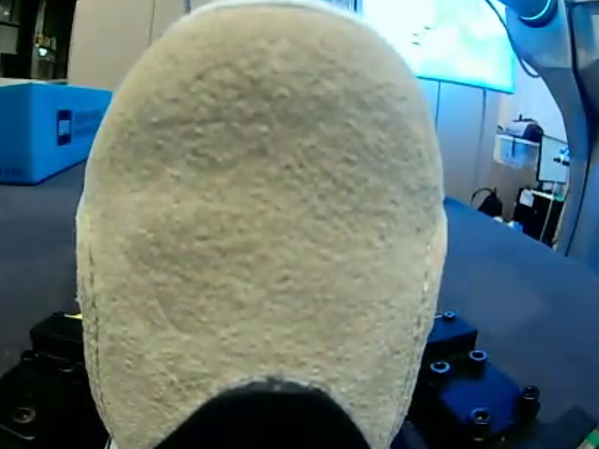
The surface at (55, 157) — depth (centimeters)?
34.9 centimetres or so.

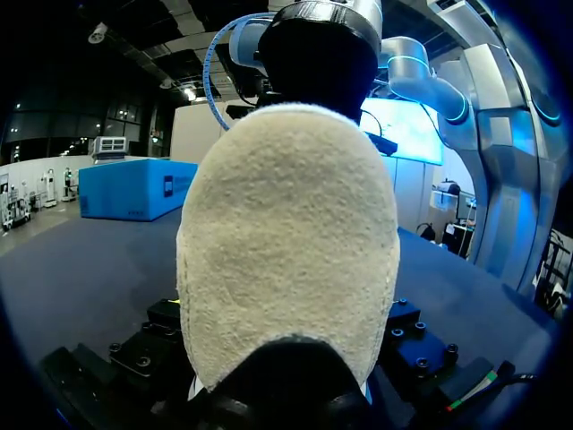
The surface at (190, 118) — depth (centimeters)?
219.9 centimetres or so.

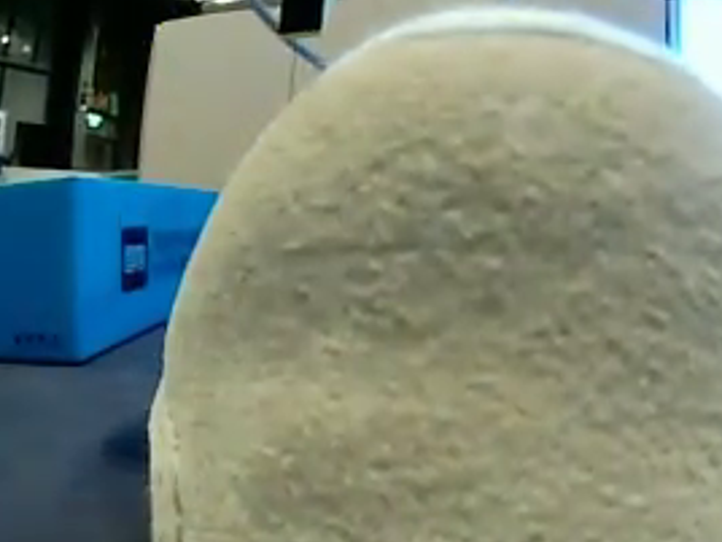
The surface at (154, 12) — depth (centimeters)?
556.8 centimetres or so.

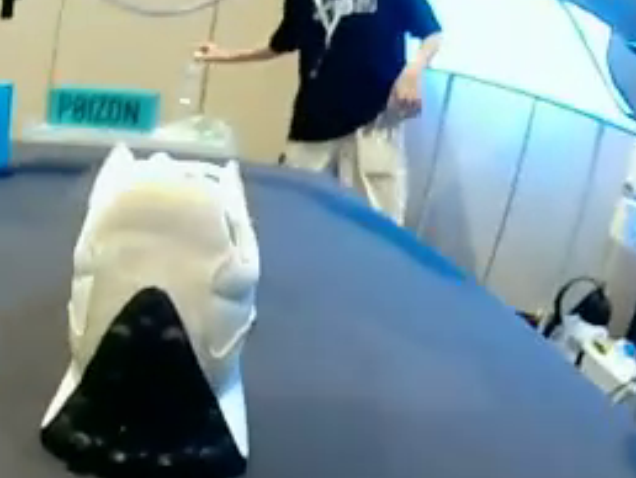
The surface at (427, 178) — depth (centimeters)?
245.1 centimetres or so.

